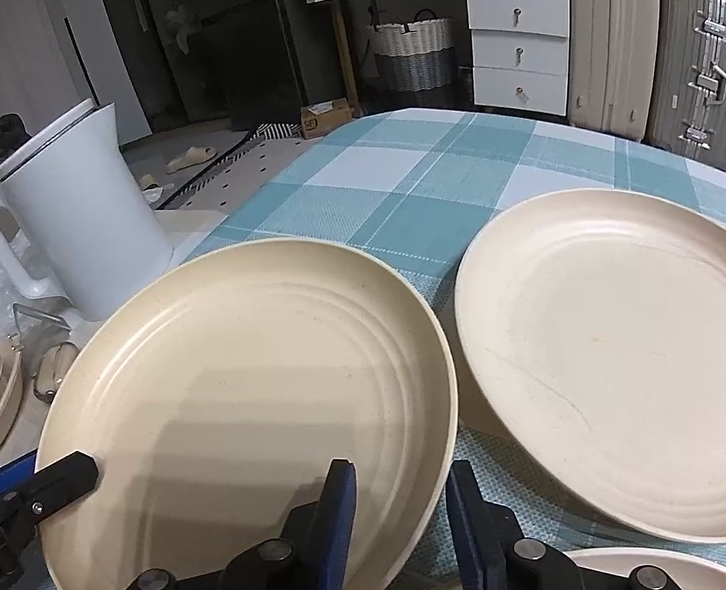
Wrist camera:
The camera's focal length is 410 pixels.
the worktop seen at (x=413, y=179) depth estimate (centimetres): 28
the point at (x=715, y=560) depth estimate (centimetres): 8
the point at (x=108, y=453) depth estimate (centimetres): 16
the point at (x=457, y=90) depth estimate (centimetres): 180
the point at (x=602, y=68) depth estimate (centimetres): 124
